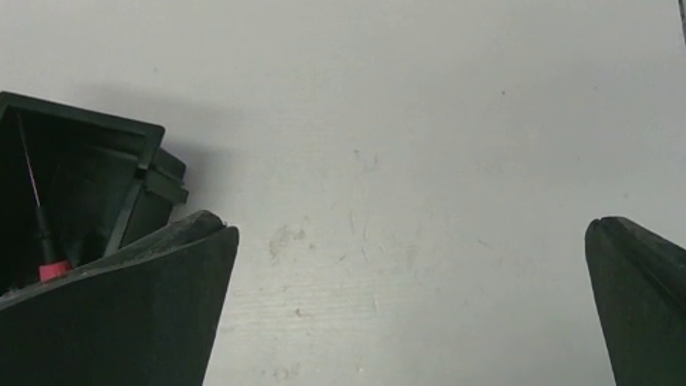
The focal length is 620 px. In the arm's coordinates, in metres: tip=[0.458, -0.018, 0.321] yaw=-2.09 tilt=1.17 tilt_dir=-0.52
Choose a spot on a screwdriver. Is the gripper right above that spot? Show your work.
Screwdriver: at (50, 247)
Going straight down, the gripper lands at: (415, 301)
Error right in the picture ≈ -0.259 m
Error up in the picture ≈ 0.035 m
Picture right, in the arm's axes = (cos(yaw), sin(yaw)) = (cos(-2.09), sin(-2.09)) = (-0.496, -0.868)
Picture up, in the arm's axes = (-sin(yaw), cos(yaw)) = (0.868, -0.496)
Move = error right × picture right + error up × picture up = -0.259 × (-0.496, -0.868) + 0.035 × (0.868, -0.496) = (0.159, 0.207) m
Target = tip + move = (0.458, -0.018) + (0.159, 0.207) = (0.617, 0.189) m
Distance to move = √(0.159² + 0.207²) = 0.261 m
Lined up (within 0.02 m)? 0.261 ≥ 0.02, so no
